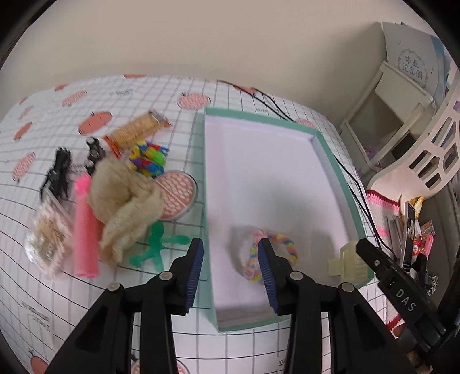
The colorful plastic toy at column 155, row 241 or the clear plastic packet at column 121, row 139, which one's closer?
The colorful plastic toy.
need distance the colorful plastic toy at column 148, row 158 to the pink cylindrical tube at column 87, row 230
104 mm.
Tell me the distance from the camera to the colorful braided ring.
165 mm.
